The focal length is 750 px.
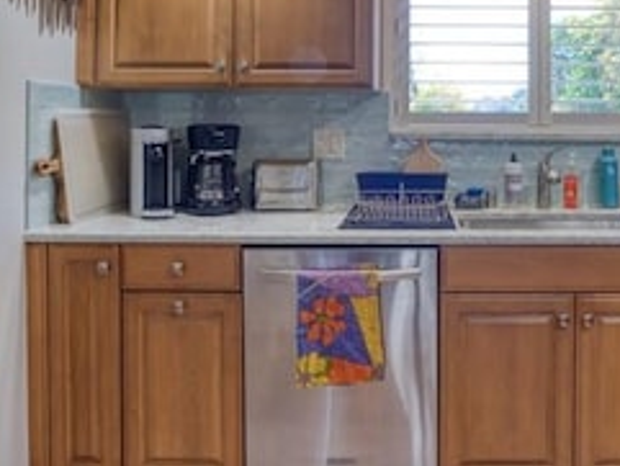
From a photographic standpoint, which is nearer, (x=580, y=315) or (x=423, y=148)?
(x=580, y=315)

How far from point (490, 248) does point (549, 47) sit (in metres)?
1.01

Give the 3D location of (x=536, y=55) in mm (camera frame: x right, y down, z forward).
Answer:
(908, -705, 2816)

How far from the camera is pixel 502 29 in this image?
9.28ft

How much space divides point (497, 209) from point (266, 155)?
94 cm

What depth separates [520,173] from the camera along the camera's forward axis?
9.39ft

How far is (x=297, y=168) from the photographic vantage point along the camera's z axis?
9.51 feet

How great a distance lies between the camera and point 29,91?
2.44 metres

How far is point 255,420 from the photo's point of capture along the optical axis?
249 cm

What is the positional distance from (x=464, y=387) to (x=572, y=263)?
20.1 inches

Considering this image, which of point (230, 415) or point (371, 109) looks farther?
point (371, 109)

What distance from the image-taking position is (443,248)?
2.32m

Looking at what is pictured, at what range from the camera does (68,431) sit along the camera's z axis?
2596mm

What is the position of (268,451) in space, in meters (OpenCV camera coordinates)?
(-0.10, 0.66, 2.51)

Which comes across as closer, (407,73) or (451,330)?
(451,330)

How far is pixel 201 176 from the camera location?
2788 millimetres

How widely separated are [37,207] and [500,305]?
4.89 feet

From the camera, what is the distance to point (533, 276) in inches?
90.2

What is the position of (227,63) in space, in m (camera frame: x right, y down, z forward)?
(-0.28, -0.61, 2.66)

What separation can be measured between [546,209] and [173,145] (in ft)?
4.74

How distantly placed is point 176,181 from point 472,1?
4.39ft
